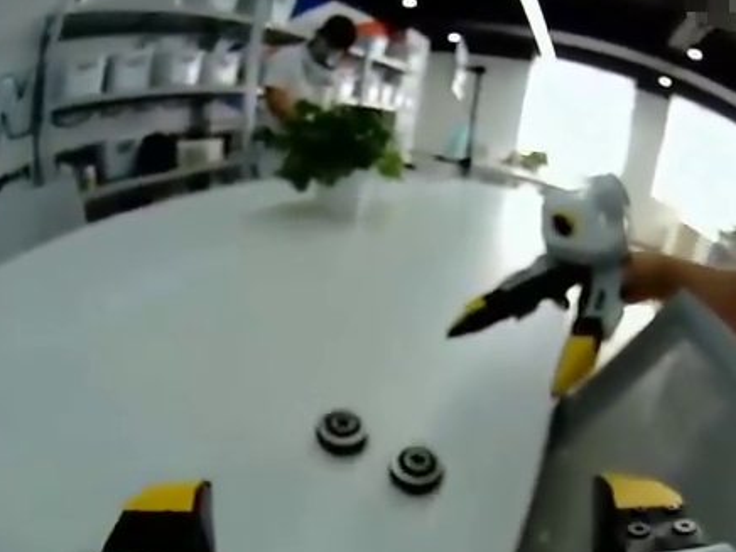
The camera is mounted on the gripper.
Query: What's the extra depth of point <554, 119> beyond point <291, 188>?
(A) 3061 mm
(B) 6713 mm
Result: (A) 3061 mm
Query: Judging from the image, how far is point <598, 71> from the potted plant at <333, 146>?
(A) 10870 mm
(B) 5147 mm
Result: (B) 5147 mm
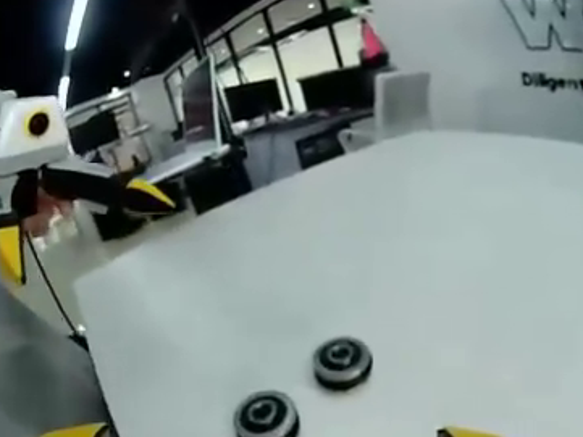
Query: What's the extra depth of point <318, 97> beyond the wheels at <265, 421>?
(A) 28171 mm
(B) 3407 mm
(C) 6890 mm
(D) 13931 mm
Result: (B) 3407 mm
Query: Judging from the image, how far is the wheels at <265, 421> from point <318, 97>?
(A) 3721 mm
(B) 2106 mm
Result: (A) 3721 mm
